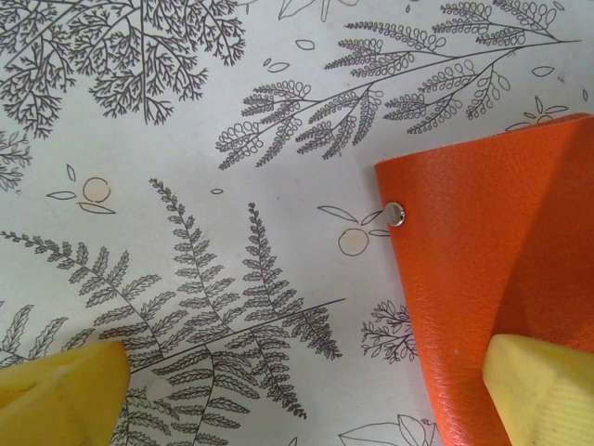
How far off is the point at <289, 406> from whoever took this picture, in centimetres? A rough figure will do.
10

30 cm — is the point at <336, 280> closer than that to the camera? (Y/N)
Y

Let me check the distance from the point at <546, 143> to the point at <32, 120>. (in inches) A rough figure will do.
5

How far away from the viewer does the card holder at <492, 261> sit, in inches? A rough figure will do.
4

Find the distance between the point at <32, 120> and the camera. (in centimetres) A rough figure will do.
10

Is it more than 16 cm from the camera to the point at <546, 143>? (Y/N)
N

